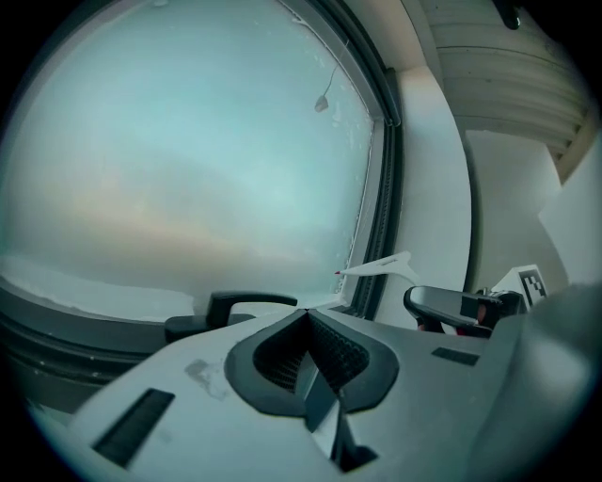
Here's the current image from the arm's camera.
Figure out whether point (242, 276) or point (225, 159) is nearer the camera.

Point (225, 159) is closer to the camera.

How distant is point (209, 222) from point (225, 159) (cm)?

Estimated: 8.2 cm.

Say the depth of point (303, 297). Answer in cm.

Somewhere near 30.6 cm.

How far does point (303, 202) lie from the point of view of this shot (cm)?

Roughly 26.5 cm from the viewpoint.

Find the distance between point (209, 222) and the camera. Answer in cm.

Maybe 15.5 cm.

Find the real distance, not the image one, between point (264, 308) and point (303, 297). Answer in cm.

The distance is about 11.3 cm.

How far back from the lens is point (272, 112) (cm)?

The depth is 18.1 cm.

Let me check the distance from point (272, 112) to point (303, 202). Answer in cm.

16.7 cm

